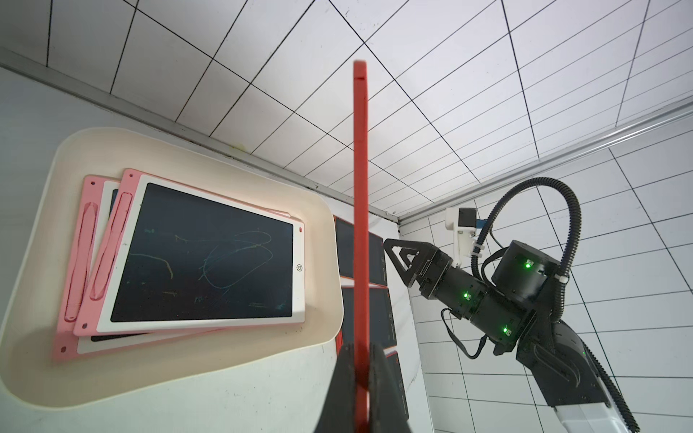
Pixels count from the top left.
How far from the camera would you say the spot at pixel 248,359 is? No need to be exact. 32 centimeters.
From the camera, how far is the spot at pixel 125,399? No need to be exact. 26 centimeters.
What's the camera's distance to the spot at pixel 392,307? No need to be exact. 70 centimeters.
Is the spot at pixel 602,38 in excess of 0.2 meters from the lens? Yes.
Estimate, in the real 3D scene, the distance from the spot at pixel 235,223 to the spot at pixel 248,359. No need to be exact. 19 centimeters.
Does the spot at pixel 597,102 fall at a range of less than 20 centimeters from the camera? No.
